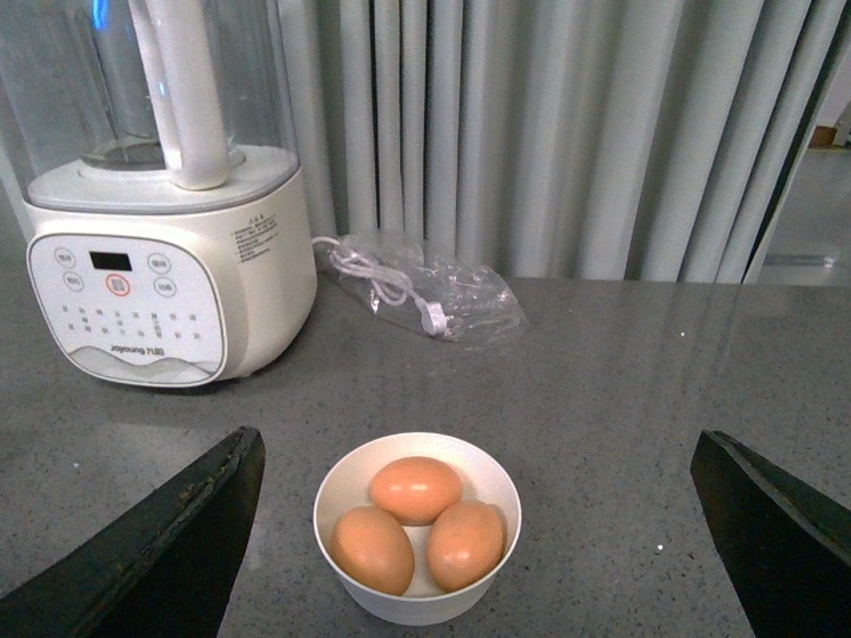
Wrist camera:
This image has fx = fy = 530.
- After going 23 cm forward, am I still short of the bowl near (343, 491)? Reply YES or NO.
- NO
- how much do i slide the jaws over and up or down so they're lined up on the bowl near (343, 491)
- left 5.9 cm and down 18.1 cm
